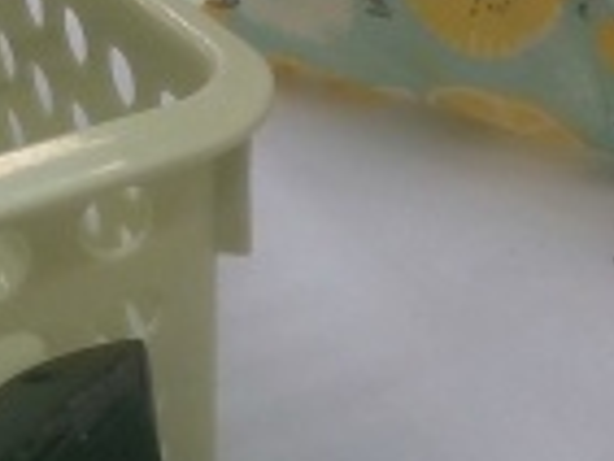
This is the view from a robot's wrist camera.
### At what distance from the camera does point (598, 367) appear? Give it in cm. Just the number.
19.8

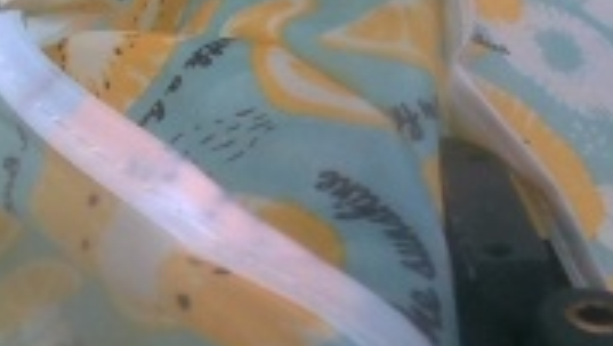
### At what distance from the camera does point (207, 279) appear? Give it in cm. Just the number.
7.5

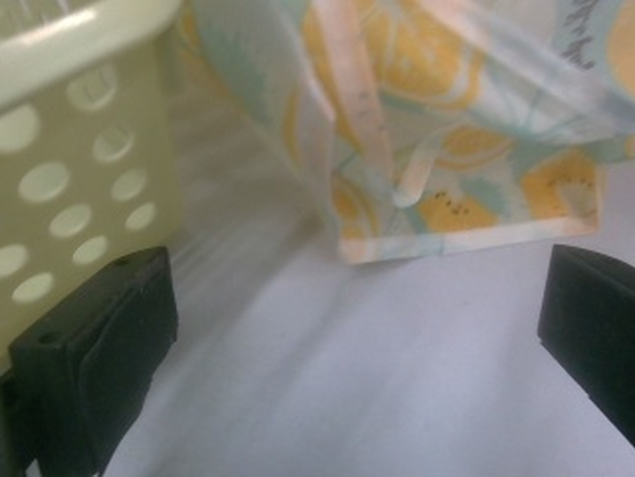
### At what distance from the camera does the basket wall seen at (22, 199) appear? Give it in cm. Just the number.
8.0

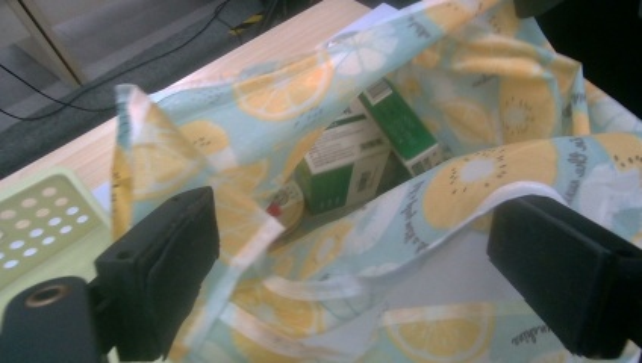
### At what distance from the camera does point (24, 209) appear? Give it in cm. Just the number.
26.2

